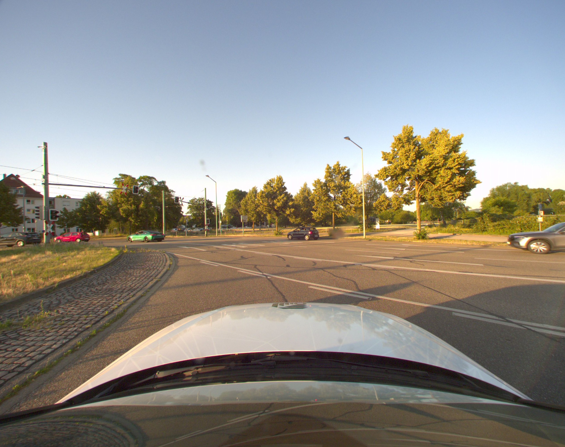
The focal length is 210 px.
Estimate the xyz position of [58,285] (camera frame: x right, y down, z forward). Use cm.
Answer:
(-537, 148, 498)

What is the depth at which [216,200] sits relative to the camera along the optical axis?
37.5 meters

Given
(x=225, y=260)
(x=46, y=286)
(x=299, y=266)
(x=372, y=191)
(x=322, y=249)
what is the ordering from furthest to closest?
(x=372, y=191), (x=322, y=249), (x=225, y=260), (x=299, y=266), (x=46, y=286)

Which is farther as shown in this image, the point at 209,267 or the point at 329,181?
the point at 329,181

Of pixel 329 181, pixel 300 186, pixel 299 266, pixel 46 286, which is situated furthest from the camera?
pixel 300 186

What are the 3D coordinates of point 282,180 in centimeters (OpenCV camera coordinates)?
(-63, -658, 3349)

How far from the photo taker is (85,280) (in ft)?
19.3

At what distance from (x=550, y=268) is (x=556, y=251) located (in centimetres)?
534

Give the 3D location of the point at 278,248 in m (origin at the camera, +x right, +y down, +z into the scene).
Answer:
(-0.53, 1.77, 14.67)

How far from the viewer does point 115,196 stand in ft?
125

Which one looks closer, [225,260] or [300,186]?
[225,260]

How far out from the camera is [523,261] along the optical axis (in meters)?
8.52

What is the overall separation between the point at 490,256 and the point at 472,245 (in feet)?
18.2

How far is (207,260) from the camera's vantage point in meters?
9.72

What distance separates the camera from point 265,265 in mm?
8225

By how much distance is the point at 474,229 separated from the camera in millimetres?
25119

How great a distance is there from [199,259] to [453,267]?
1017 centimetres

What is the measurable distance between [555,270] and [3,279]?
16457 millimetres

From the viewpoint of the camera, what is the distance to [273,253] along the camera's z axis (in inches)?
460

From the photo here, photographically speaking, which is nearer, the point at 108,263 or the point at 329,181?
the point at 108,263

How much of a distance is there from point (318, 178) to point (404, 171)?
9.08 meters

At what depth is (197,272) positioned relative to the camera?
6.99 m

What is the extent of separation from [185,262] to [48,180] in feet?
60.4
